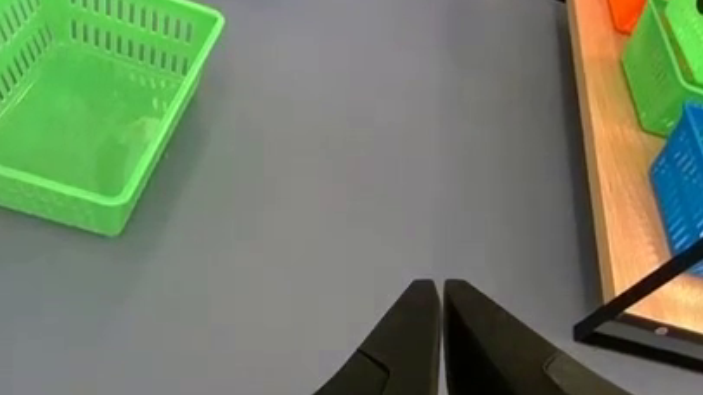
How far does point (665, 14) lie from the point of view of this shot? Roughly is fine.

Roughly 42 centimetres from the viewpoint.

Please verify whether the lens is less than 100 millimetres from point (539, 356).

yes

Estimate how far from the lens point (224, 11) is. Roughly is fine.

Roughly 44 centimetres from the viewpoint.

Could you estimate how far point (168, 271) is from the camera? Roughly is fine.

Maybe 31 centimetres.

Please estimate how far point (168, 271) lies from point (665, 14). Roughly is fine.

Roughly 40 centimetres in a straight line.

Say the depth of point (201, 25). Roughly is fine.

About 35 centimetres from the camera.

